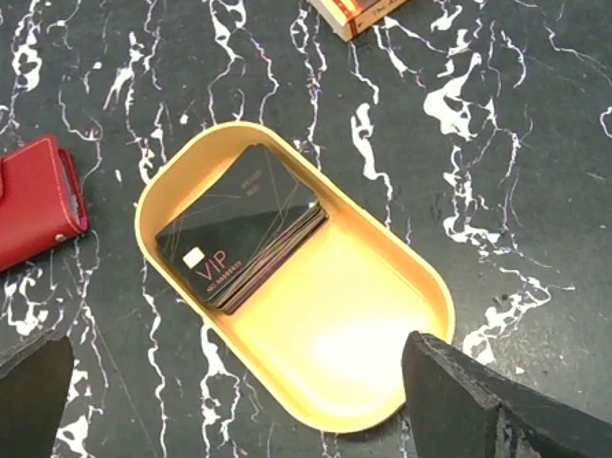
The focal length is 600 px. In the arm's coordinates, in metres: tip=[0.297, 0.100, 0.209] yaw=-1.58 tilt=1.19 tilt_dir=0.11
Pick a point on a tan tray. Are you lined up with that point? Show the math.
Tan tray: pixel (354, 294)
Where the gripper would land if lowered vertically: (347, 407)
Offset right in the image ≈ 0.007 m
Offset up in the image ≈ 0.063 m
Image right, in the arm's axes = (cos(yaw), sin(yaw)) = (cos(-1.58), sin(-1.58)) = (-0.009, -1.000)
Image up, in the arm's axes = (-sin(yaw), cos(yaw)) = (1.000, -0.009)
Move = offset right × image right + offset up × image up = 0.007 × (-0.009, -1.000) + 0.063 × (1.000, -0.009) = (0.063, -0.008) m
Target = tip + move = (0.297, 0.100) + (0.063, -0.008) = (0.360, 0.092) m
Distance to move = √(0.063² + (-0.008)²) = 0.064 m
Lined up (within 0.02 m)? 0.064 ≥ 0.02, so no
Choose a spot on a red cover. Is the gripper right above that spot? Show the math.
Red cover: pixel (10, 209)
Where the gripper would land if lowered vertically: (347, 407)
Offset right in the image ≈ -0.217 m
Offset up in the image ≈ 0.136 m
Image right, in the arm's axes = (cos(yaw), sin(yaw)) = (cos(-1.58), sin(-1.58)) = (-0.009, -1.000)
Image up, in the arm's axes = (-sin(yaw), cos(yaw)) = (1.000, -0.009)
Move = offset right × image right + offset up × image up = -0.217 × (-0.009, -1.000) + 0.136 × (1.000, -0.009) = (0.138, 0.216) m
Target = tip + move = (0.297, 0.100) + (0.138, 0.216) = (0.435, 0.316) m
Distance to move = √(0.138² + 0.216²) = 0.256 m
Lined up (within 0.02 m)? 0.256 ≥ 0.02, so no
